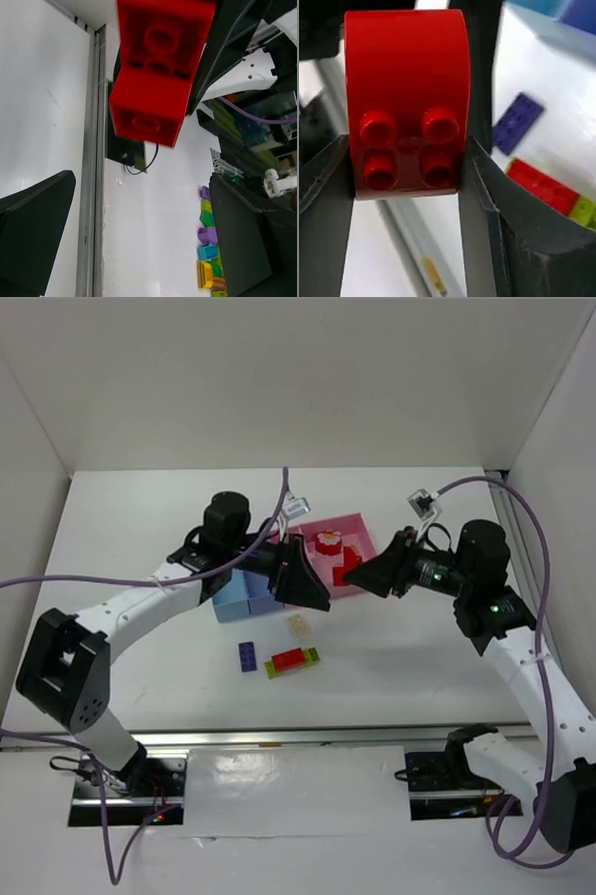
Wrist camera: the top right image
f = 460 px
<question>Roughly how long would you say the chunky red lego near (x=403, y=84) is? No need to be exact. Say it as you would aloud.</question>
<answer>Five centimetres.</answer>
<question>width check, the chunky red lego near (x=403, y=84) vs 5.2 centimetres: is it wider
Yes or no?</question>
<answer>No.</answer>
